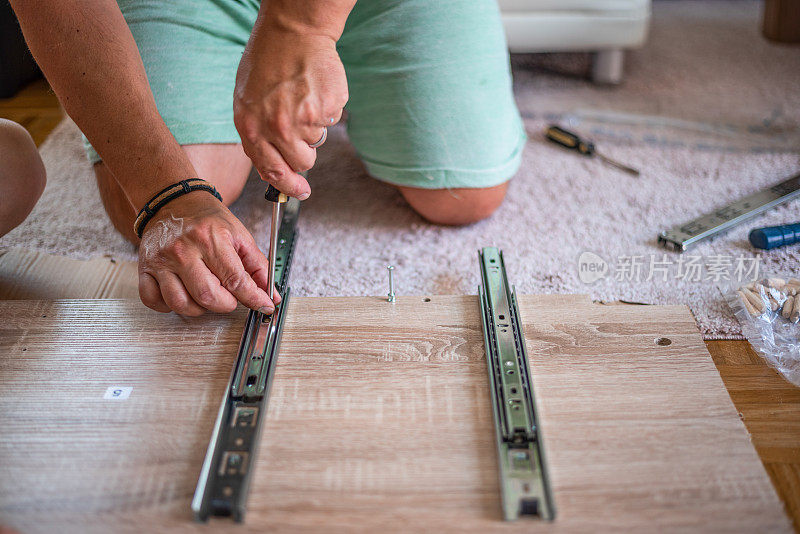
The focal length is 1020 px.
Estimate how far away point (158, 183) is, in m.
0.886
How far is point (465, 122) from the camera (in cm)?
105.2
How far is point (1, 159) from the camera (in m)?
0.954
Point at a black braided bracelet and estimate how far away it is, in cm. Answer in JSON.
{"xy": [168, 198], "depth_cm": 87.3}
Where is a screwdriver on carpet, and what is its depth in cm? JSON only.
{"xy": [581, 146], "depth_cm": 125.5}
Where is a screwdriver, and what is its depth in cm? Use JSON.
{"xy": [274, 232], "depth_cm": 85.3}
